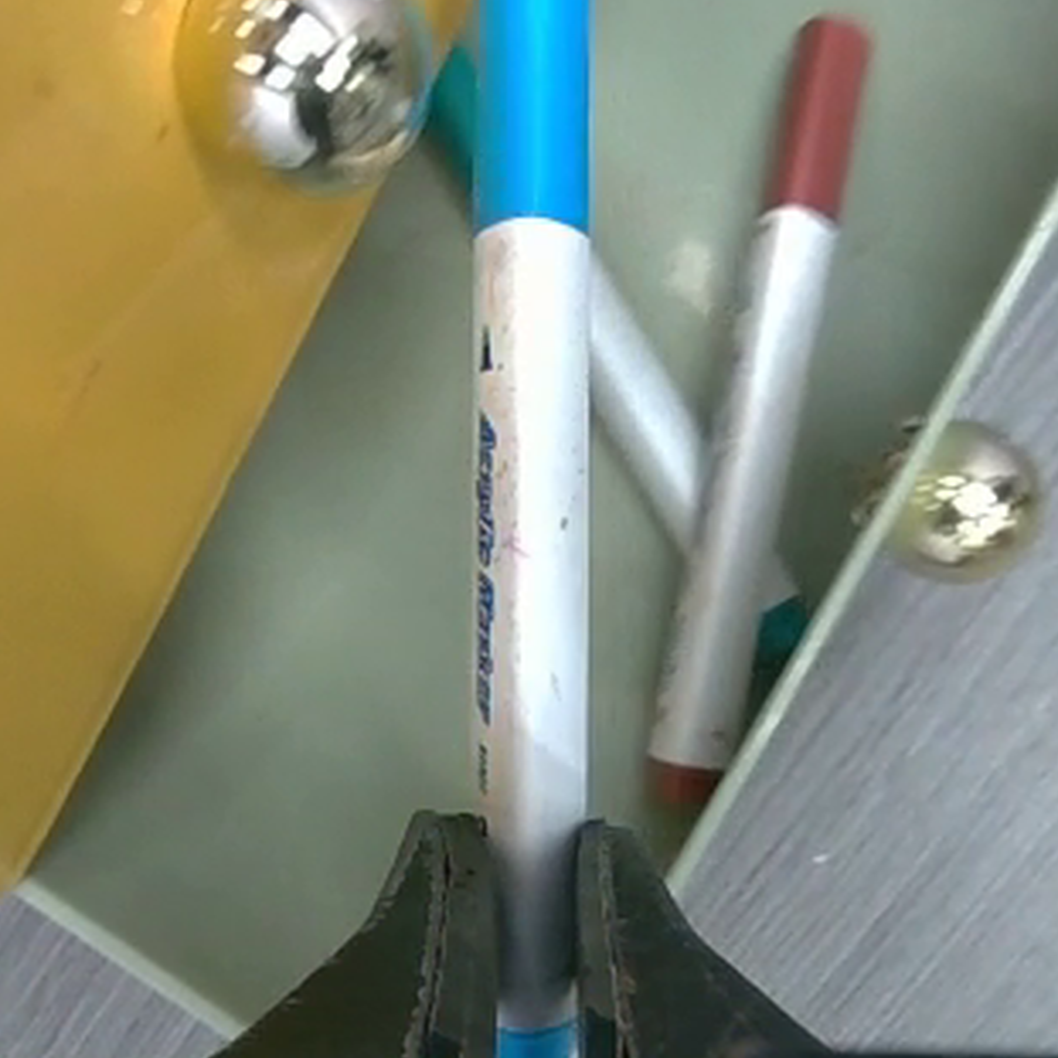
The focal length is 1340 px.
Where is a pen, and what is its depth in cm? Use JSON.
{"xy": [702, 716], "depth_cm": 20.3}
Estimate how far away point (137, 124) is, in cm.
11.6
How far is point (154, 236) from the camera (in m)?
0.13
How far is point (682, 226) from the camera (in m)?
0.22
